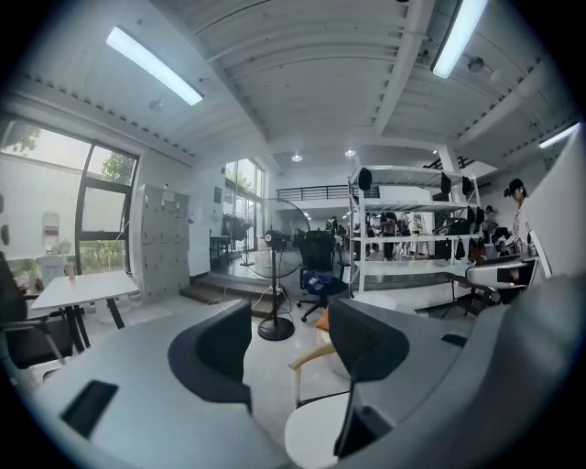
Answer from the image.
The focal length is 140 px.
The range from the camera to the surface at (400, 269) is 5 feet.
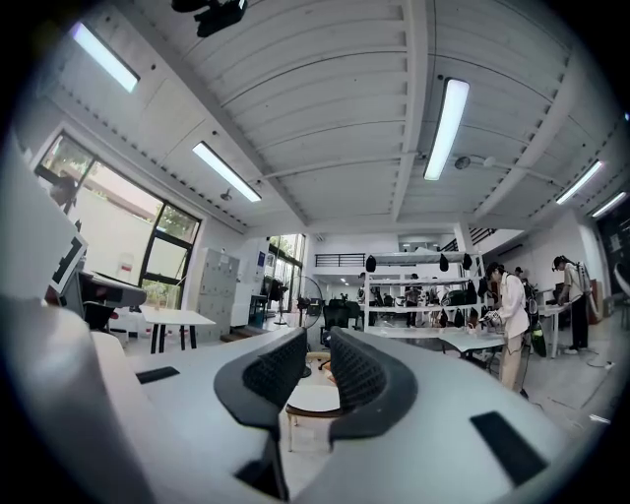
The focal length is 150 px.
The range from the camera to the surface at (346, 320) is 9 feet.
